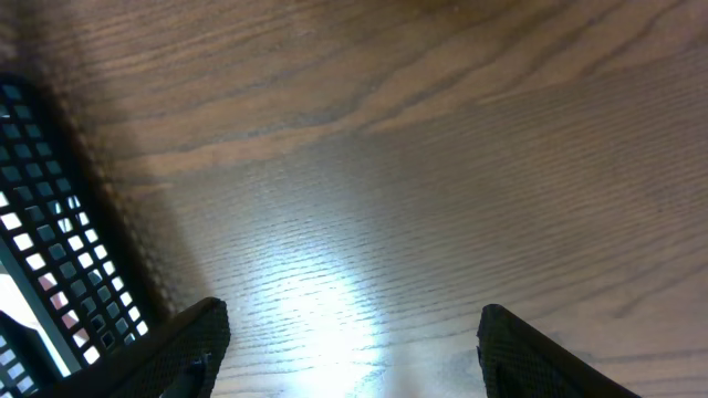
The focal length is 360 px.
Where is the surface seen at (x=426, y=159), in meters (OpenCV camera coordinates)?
(0.051, -0.026, 0.244)

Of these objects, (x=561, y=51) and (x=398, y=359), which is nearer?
(x=561, y=51)

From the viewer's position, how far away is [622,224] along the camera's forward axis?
9.86 inches

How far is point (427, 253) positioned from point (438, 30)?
0.491ft

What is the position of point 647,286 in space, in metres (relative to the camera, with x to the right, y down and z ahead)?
(0.218, 0.066, 0.261)

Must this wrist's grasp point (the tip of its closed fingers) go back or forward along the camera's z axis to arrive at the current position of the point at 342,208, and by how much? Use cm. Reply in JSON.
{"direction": "forward", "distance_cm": 15.8}

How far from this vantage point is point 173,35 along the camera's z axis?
0.23 metres

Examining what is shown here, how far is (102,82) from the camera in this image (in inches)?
9.33

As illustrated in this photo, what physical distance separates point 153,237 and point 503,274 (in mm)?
258

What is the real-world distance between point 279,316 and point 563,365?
0.24m

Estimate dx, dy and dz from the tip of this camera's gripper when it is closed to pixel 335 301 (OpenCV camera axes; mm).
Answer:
(-11, 43, 175)

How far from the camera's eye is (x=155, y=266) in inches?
10.51

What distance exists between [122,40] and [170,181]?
96 millimetres

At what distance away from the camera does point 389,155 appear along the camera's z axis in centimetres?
24.4

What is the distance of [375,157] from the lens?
244 millimetres

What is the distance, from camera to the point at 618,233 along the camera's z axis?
25.2 cm

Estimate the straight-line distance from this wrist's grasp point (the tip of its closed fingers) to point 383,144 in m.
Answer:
0.17

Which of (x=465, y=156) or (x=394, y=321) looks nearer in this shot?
(x=465, y=156)

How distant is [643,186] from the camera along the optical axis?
0.800ft

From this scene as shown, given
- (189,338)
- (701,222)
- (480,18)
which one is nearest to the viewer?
(189,338)

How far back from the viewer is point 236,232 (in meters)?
0.26

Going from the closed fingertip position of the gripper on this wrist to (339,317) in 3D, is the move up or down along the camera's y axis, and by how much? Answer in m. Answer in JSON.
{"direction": "down", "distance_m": 0.057}

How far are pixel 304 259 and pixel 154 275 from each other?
0.12 m

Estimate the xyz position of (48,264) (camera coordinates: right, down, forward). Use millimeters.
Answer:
(-169, 38, 199)

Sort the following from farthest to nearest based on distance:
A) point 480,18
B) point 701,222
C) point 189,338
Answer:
1. point 701,222
2. point 480,18
3. point 189,338

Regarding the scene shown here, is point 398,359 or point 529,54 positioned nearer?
point 529,54

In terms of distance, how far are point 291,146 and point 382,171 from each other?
0.06 m
